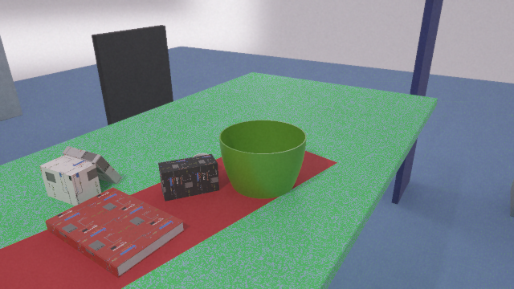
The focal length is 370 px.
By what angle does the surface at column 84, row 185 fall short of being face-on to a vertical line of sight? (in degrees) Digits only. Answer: 90
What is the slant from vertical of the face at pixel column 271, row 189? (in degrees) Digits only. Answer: 17
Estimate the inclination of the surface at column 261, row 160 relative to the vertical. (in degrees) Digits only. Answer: 3
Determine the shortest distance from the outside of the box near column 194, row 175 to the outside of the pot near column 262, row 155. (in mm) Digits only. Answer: 12
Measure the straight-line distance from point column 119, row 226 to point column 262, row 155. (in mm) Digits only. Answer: 269
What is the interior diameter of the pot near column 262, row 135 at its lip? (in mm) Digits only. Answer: 169
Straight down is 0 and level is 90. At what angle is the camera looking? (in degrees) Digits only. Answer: 66
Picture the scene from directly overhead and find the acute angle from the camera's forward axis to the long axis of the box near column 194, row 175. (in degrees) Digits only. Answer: 69
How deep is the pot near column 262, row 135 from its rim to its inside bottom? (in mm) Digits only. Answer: 103
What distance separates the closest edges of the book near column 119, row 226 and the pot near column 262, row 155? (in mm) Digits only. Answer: 136
